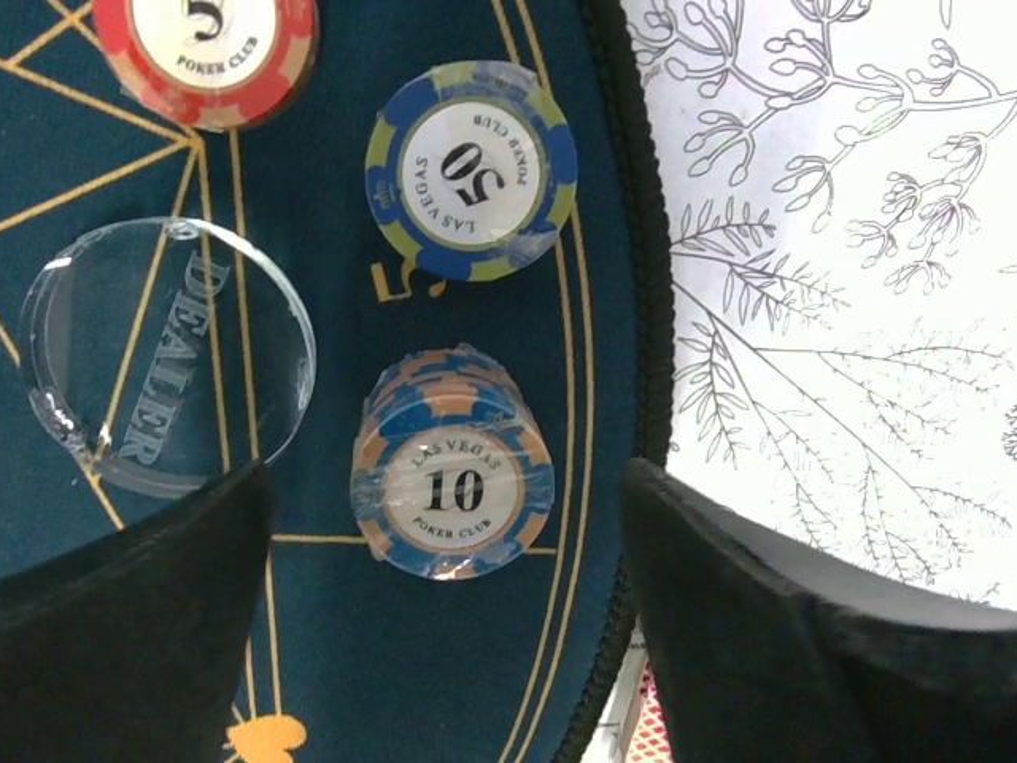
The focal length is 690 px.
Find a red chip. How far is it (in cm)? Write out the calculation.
Position in the image: (208, 56)
Endpoints: (110, 65), (312, 65)
Span in the image = 312 − 110 = 202 px
Actual span ≈ 3.8 cm
Depth = focal length × actual span ÷ span in the image = 690 × 3.8 ÷ 202 = 13.0 cm
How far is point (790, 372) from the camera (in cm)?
17.1
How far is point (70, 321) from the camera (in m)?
0.15
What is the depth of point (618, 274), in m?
0.16
